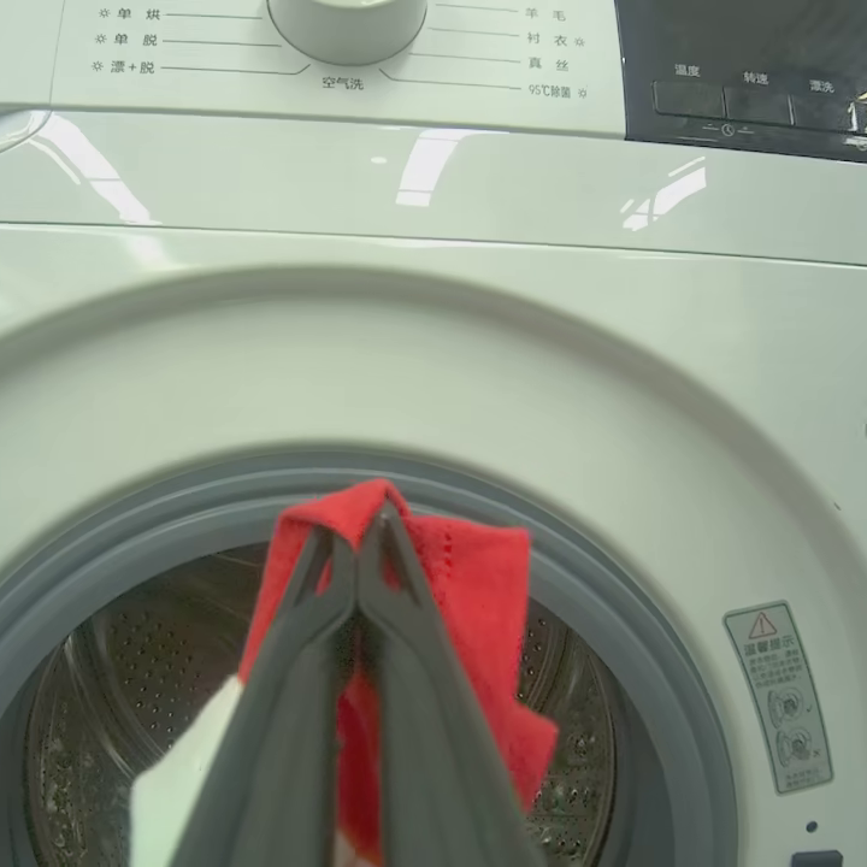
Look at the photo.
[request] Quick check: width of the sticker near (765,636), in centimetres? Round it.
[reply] about 2 centimetres
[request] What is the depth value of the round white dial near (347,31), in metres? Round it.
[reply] about 0.19 metres
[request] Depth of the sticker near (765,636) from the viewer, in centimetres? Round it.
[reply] about 22 centimetres
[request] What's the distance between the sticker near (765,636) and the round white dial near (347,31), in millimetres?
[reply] about 263 millimetres
